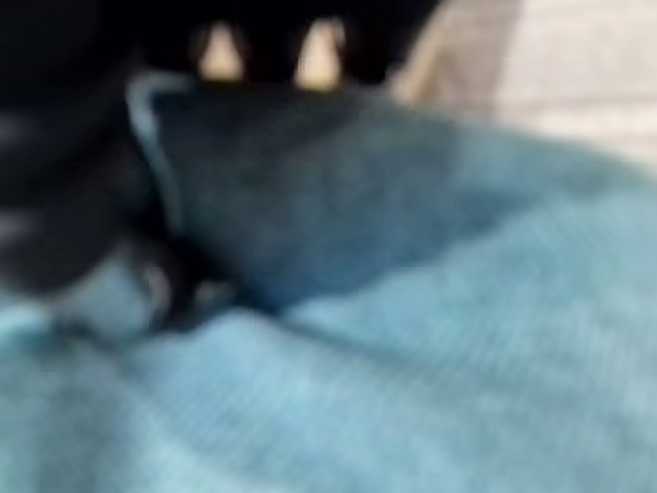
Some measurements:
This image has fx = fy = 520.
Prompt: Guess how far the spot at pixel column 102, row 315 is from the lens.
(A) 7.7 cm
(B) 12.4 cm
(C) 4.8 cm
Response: (A)

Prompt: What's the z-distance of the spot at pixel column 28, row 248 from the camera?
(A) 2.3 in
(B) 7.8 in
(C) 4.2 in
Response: (A)

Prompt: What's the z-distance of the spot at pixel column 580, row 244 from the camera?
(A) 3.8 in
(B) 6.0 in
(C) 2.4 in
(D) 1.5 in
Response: (A)

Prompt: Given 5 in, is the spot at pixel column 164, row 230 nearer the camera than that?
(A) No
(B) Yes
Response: (B)

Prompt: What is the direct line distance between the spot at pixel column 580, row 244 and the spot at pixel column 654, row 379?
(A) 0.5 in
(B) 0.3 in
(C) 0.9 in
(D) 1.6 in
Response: (C)

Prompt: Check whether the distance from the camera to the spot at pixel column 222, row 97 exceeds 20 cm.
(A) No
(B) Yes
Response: (A)

